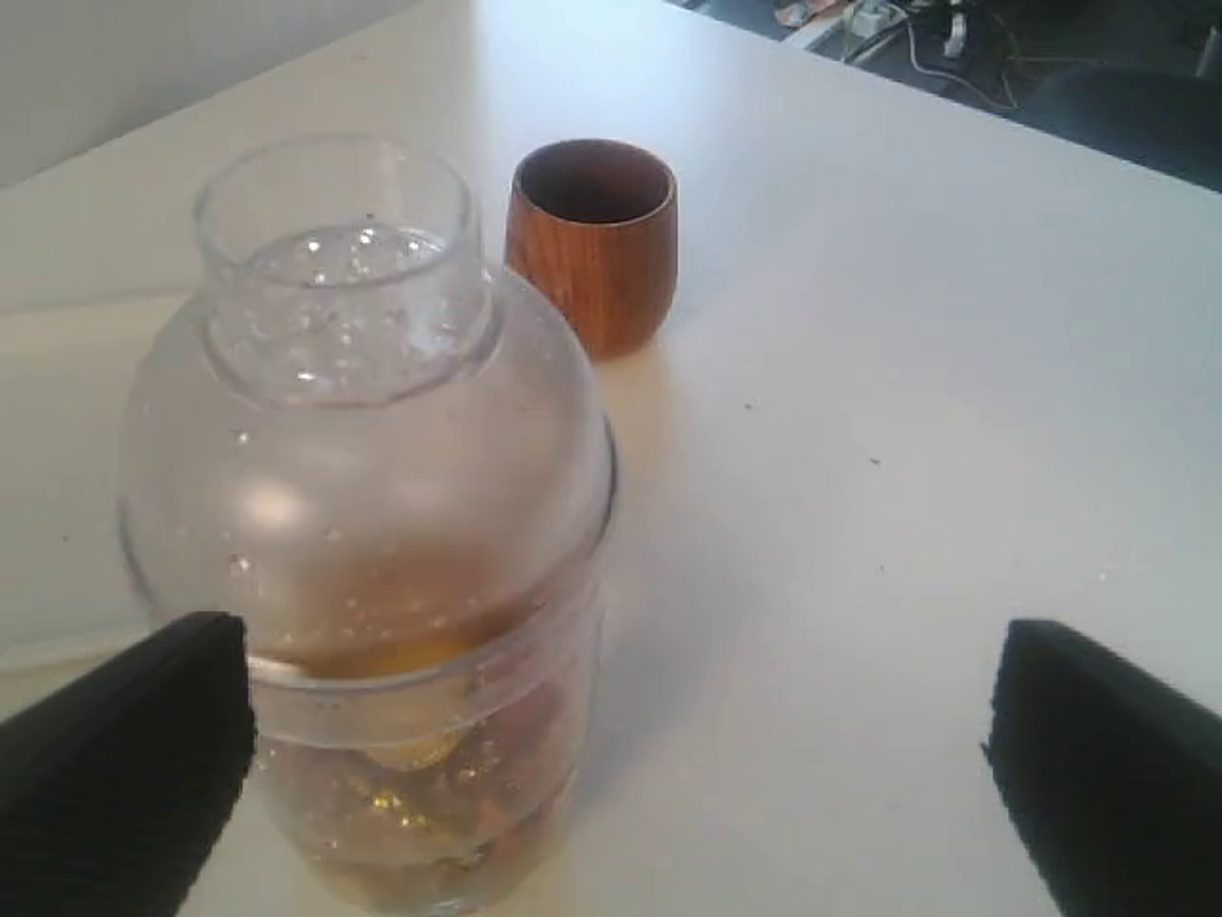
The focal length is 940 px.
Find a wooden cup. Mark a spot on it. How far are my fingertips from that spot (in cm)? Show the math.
Where the fingertips would meet: pixel (621, 666), depth ≈ 12.0 cm
Wooden cup: pixel (592, 237), depth ≈ 36.4 cm
Ahead = object depth - fingertip depth = 36.4 - 12.0 = 24.4 cm
Right of the fingertips ≈ -0.8 cm
Down from the fingertips ≈ -10.1 cm
Straight-line distance = √(ahead² + right² + down²) = √(24.4² + (-0.8)² + (-10.1)²) = 26.4 cm
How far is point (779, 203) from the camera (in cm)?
52.0
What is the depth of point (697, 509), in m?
0.37
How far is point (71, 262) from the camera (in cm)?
45.9
